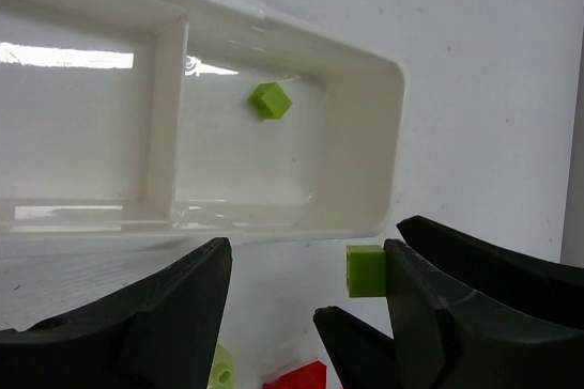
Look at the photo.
Prompt: For someone behind the camera facing the same way, is the white tray at pixel column 125, row 136 on their right-hand side?
Response: no

Prompt: If the image were mirrored left to right before planning, on which side, right or left, would the white tray at pixel column 125, row 136 appear?
Response: right

